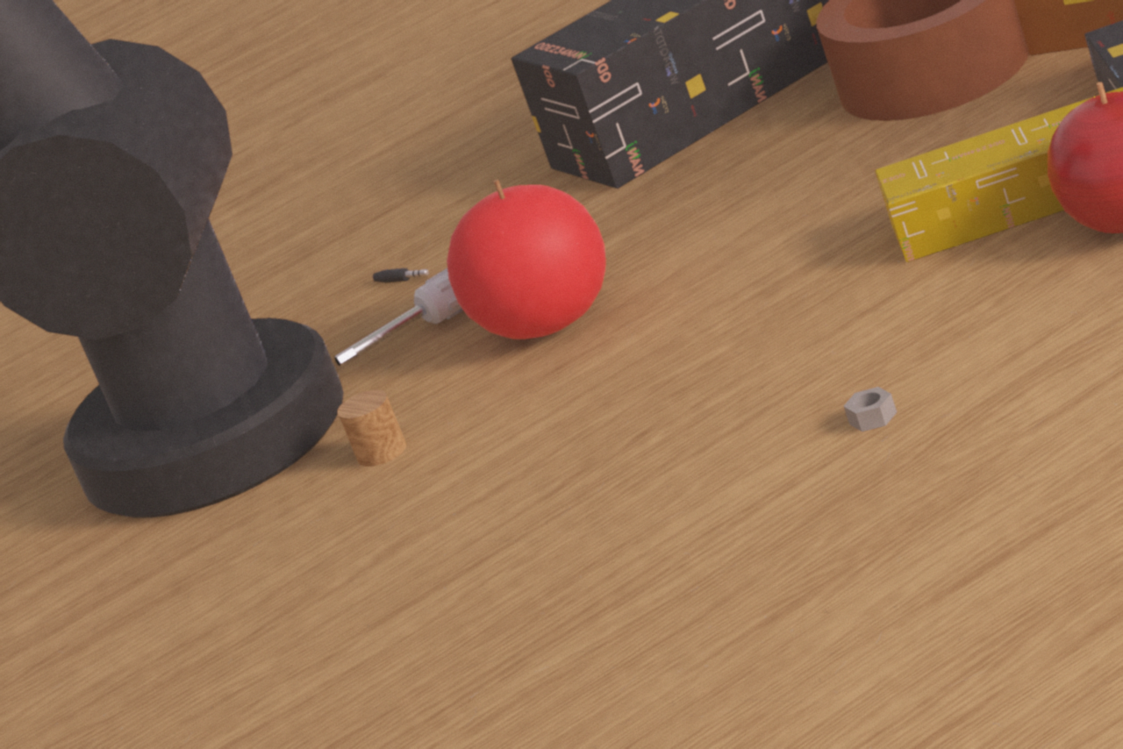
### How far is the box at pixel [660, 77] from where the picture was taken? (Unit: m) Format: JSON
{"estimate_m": 1.77}

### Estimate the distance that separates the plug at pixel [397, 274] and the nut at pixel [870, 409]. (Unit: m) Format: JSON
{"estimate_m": 0.40}

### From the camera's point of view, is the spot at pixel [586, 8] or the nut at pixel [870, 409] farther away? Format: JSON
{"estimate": "spot at pixel [586, 8]"}

